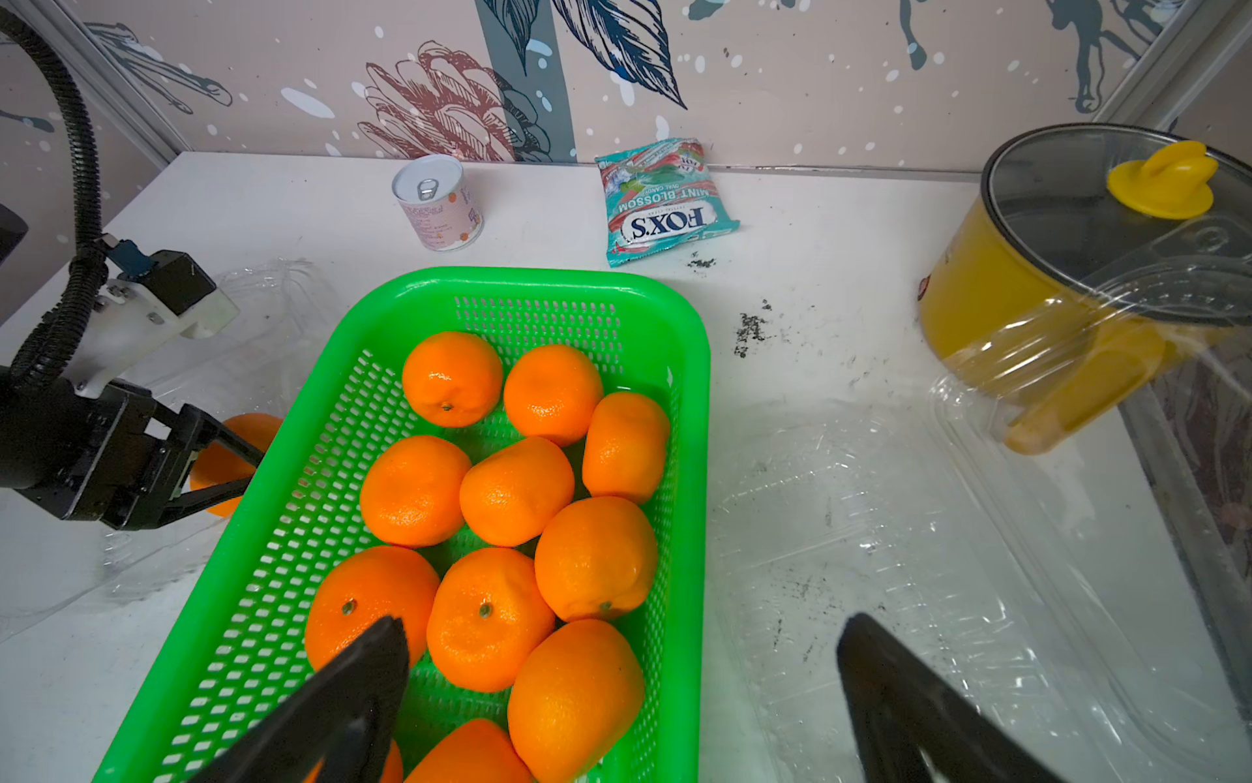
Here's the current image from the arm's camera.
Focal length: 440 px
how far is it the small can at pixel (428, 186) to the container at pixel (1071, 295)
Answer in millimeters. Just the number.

526

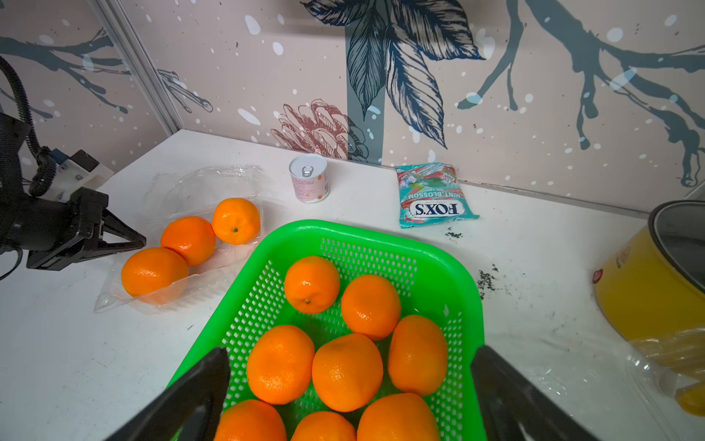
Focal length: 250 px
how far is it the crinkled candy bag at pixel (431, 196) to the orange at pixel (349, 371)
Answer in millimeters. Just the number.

317

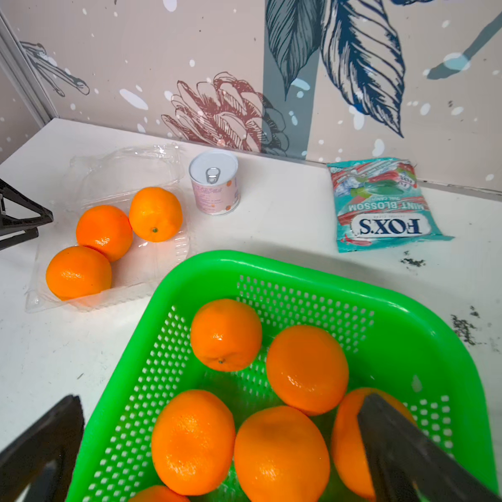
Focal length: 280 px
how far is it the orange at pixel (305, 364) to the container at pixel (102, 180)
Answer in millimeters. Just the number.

460

